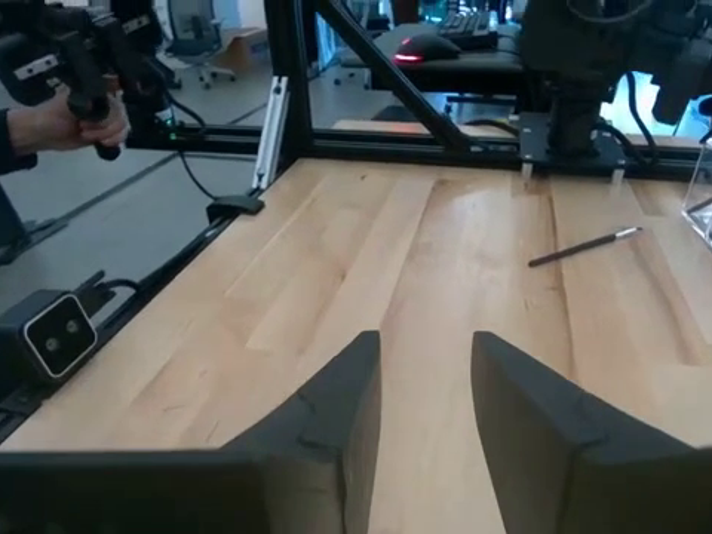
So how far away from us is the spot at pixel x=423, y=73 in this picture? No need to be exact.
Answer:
35 inches
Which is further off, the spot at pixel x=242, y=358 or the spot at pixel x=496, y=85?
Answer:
The spot at pixel x=496, y=85
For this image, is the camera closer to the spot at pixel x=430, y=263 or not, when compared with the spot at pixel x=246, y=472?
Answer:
Nope
